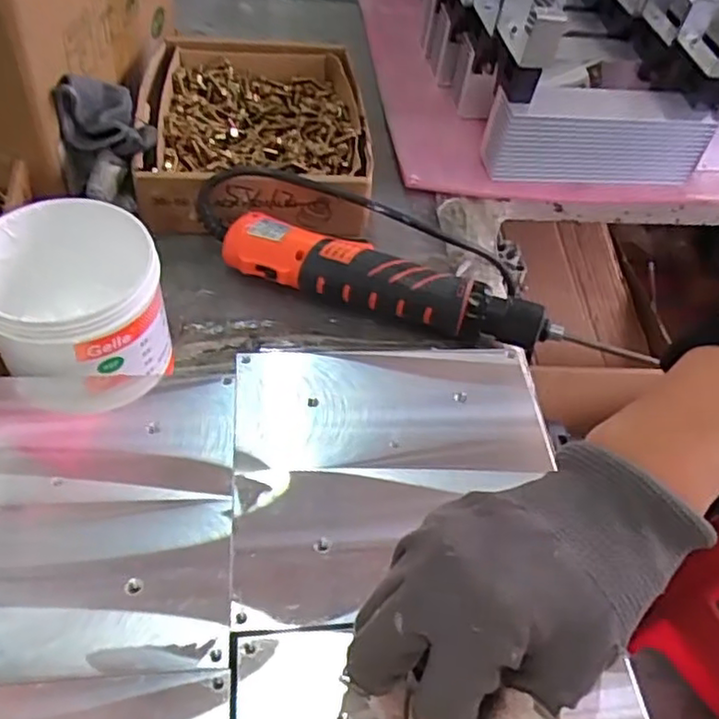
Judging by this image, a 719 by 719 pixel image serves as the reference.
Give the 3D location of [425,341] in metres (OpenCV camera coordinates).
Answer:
(0.045, -0.012, 0.463)

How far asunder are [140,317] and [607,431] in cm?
23.8

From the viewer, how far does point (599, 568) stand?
0.731ft

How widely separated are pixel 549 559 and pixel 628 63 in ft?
1.94

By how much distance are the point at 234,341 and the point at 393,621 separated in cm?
25.9

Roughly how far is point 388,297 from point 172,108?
0.28 m

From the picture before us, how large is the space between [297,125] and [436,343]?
0.878 feet

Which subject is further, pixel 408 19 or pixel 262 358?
pixel 408 19

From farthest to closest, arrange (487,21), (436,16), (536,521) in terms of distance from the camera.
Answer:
(436,16) > (487,21) > (536,521)

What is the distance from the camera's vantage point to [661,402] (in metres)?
0.26

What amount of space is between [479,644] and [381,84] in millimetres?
623

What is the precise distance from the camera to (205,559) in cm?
31.7

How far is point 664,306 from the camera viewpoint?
3.678 ft

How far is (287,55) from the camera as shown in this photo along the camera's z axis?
25.11 inches

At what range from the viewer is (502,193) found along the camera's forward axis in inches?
23.27

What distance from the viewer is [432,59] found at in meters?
0.73

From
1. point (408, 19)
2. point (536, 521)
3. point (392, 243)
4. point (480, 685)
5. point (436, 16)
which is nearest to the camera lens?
point (480, 685)

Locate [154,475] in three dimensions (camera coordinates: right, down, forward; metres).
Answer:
(-0.111, 0.062, 0.362)

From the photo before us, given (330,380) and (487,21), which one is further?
(487,21)

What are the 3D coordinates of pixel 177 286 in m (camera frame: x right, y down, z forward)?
(-0.131, -0.053, 0.482)

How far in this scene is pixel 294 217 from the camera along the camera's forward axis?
1.679 ft

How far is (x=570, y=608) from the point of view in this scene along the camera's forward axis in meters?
0.22

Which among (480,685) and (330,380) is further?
(330,380)
